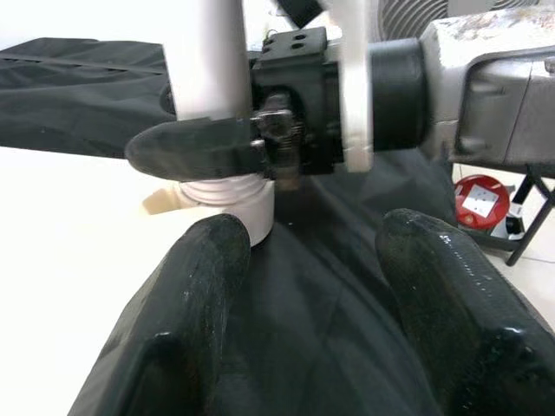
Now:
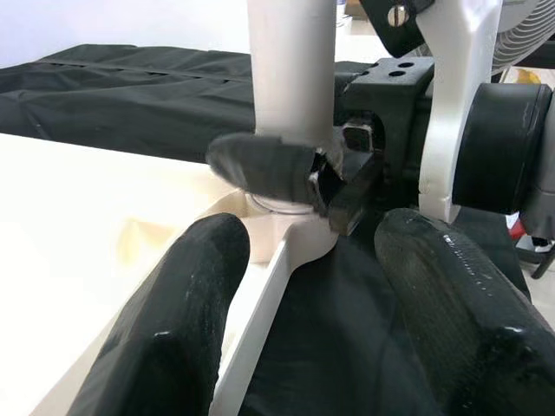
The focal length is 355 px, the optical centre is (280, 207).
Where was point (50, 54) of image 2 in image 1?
[5, 48]
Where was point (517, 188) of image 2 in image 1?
moved
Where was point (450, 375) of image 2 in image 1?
on the gripper
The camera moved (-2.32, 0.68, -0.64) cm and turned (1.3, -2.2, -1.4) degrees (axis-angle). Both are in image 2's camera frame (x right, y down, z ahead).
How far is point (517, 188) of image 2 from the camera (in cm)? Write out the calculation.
In image 1: it moved, so can't triangulate
Estimated depth ≈ 11.4 cm
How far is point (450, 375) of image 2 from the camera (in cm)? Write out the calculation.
In image 1: it moves with the camera, so can't triangulate
Estimated depth ≈ 6.4 cm
